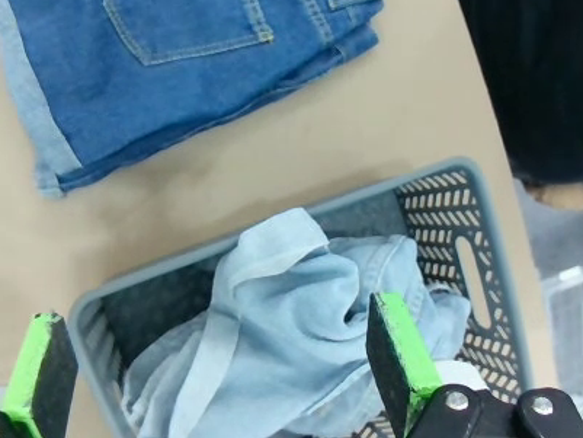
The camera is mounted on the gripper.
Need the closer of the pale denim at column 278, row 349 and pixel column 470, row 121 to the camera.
The pale denim at column 278, row 349.
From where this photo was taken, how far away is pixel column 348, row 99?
~18.5 inches.
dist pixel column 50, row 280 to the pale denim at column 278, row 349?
~8.8 inches.
